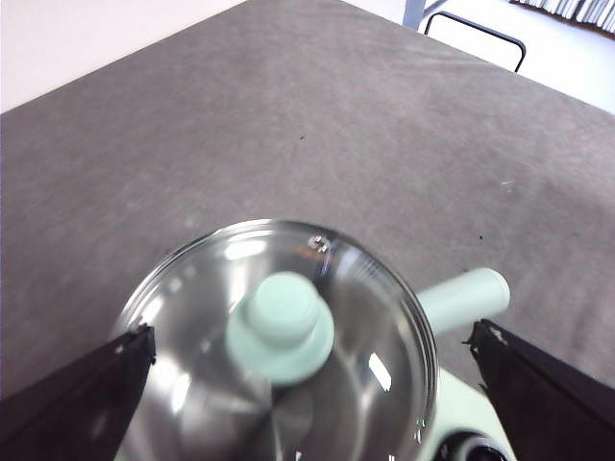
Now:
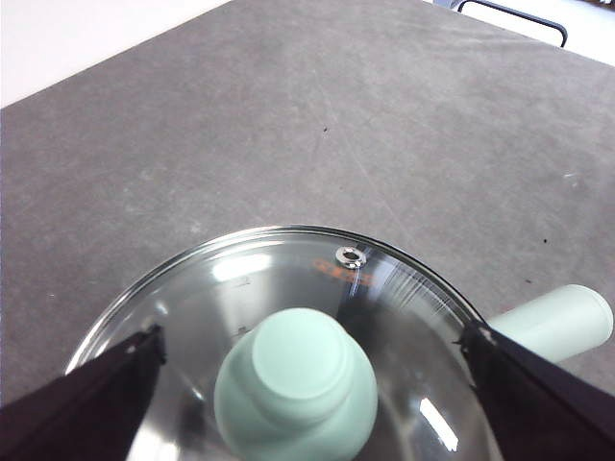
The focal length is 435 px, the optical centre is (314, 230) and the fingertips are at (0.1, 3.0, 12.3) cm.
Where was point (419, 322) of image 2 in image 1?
[369, 293]
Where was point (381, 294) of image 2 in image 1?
[341, 270]
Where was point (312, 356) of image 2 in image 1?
[293, 300]
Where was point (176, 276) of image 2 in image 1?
[189, 258]
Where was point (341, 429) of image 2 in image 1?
[310, 349]
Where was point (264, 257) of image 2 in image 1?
[256, 244]
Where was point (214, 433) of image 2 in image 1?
[221, 363]
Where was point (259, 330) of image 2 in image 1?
[260, 285]
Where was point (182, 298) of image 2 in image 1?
[194, 275]
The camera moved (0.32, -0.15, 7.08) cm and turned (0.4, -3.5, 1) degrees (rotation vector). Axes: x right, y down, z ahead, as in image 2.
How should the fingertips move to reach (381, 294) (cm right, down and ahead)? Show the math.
Same point in image 1: (341, 270)
Lens distortion: small
With the camera's turn undone = (341, 270) rotated by (-0.4, 3.5, -1) degrees = (369, 273)
Shift in y = 273 - 294 = -21 px
Pixels from centre = 273 - 230 = 43 px
Depth = (focal length · move down - pixels from centre · move ahead) / shift = (435 · (-0.15) - 43 · 7.08) / (-21) = (-65.25 - 304.44) / (-21) = -369.69 / (-21) = 17.6 cm
Right of the camera = (x - centre x) · depth / focal length = (381 - 314) · 17.6 / 435 = 2.7 cm
Down from the camera = (y - centre y) · depth / focal length = (294 - 230) · 17.6 / 435 = 2.6 cm
Offset = (right, down, depth) - fingertips = (2.7, 2.6, 17.6) - (0.1, 3.0, 12.3) = (2.6, -0.4, 5.3) cm
Between the fingers? no
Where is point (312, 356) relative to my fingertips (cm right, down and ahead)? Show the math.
Same point in image 1: (293, 300)
Lens distortion: small
With the camera's turn undone = (293, 300) rotated by (-0.4, 3.5, -1) degrees = (321, 303)
Shift in y = 303 - 356 = -53 px
Pixels from centre = 303 - 230 = 73 px
Depth = (focal length · move down - pixels from centre · move ahead) / shift = (435 · (-0.15) - 73 · 7.08) / (-53) = (-65.25 - 516.84) / (-53) = -582.09 / (-53) = 11.0 cm
Right of the camera = (x - centre x) · depth / focal length = (312 - 314) · 11.0 / 435 = -0.1 cm
Down from the camera = (y - centre y) · depth / focal length = (356 - 230) · 11.0 / 435 = 3.2 cm
Offset = (right, down, depth) - fingertips = (-0.1, 3.2, 11.0) - (0.1, 3.0, 12.3) = (-0.2, 0.2, -1.3) cm
Between the fingers? yes
